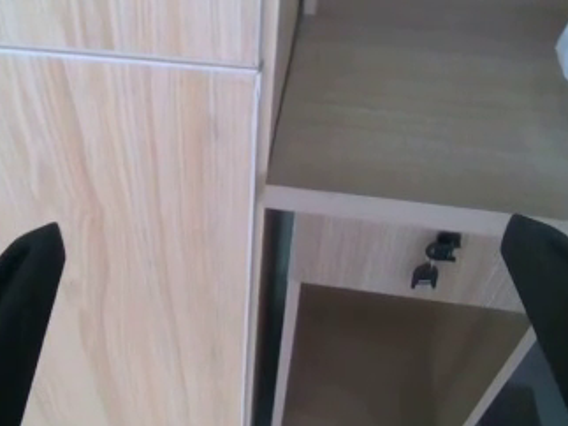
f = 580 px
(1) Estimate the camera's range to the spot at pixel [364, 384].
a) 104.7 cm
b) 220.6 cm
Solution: a)
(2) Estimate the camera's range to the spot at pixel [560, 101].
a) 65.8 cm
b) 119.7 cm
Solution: a)
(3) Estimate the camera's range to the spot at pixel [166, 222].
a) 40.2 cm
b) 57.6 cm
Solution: b)
